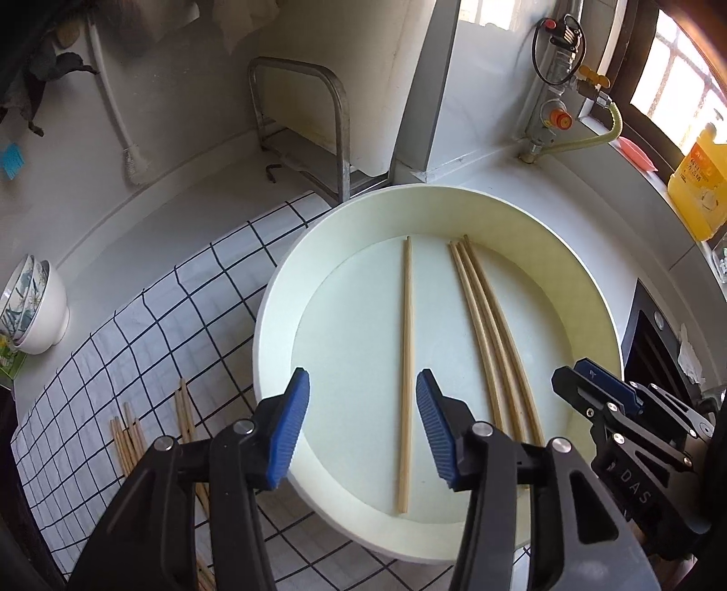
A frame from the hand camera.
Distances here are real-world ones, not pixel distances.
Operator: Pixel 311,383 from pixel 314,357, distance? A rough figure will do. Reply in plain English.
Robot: Measured in 3D, the distance from pixel 311,383 to pixel 314,357 is 2 centimeters.
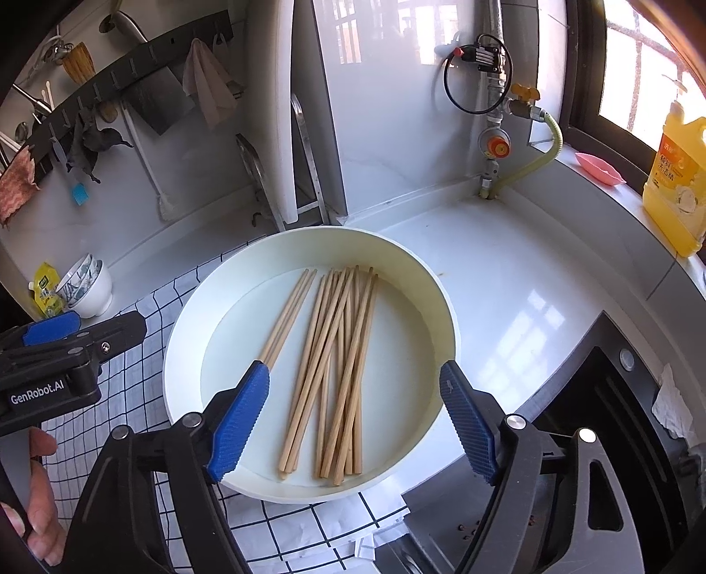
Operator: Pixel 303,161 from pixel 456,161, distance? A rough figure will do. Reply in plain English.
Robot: Measured in 3D, the distance from pixel 303,161 to pixel 456,161 is 27 centimeters.
